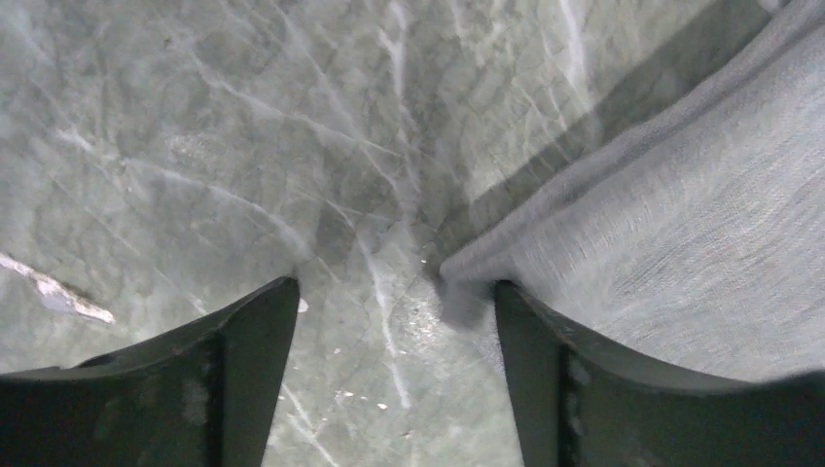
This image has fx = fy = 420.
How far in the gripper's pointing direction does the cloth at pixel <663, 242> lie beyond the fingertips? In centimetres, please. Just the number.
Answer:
1.4
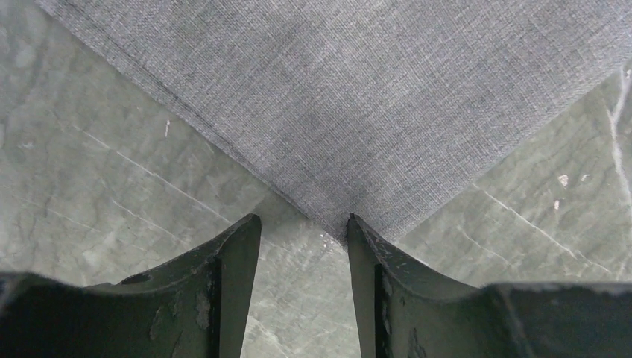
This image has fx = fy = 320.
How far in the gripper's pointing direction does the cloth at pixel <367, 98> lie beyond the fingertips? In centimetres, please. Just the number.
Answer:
3.1
